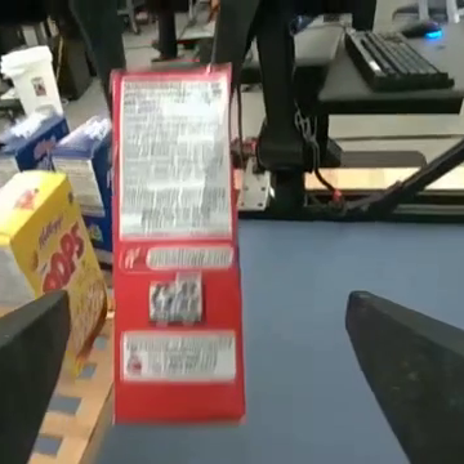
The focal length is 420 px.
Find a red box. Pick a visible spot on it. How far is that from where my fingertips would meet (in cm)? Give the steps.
Where the fingertips would meet: at (211, 308), depth ≈ 11.0 cm
Red box: at (178, 330), depth ≈ 12.9 cm
Ahead = object depth − fingertip depth = 12.9 − 11.0 = 1.9 cm
Right of the fingertips ≈ -0.8 cm
Down from the fingertips ≈ 1.0 cm
Total distance = √(ahead² + right² + down²) = √(1.9² + (-0.8)² + 1.0²) = 2.3 cm
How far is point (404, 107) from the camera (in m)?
0.914
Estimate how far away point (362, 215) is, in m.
0.652
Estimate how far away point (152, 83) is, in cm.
13.4
